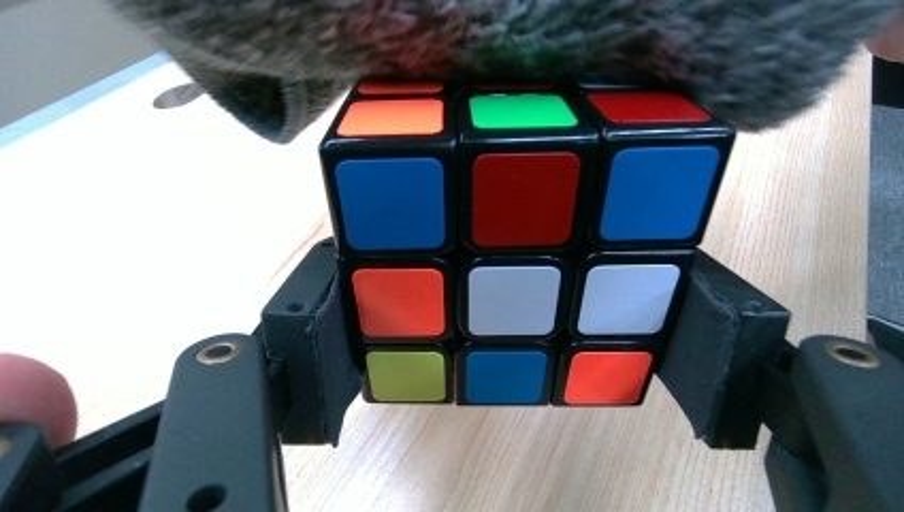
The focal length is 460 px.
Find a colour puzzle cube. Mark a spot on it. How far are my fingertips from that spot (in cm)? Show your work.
Where the fingertips would meet: pixel (490, 286), depth ≈ 11.4 cm
Colour puzzle cube: pixel (523, 195), depth ≈ 7.2 cm
Forward = object depth - fingertip depth = 7.2 - 11.4 = -4.2 cm
Right of the fingertips ≈ 0.2 cm
Down from the fingertips ≈ -1.7 cm
Total distance = √(forward² + right² + down²) = √((-4.2)² + 0.2² + (-1.7)²) = 4.5 cm
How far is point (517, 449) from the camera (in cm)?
17.0
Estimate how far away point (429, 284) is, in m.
0.081
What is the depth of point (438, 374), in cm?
9.1
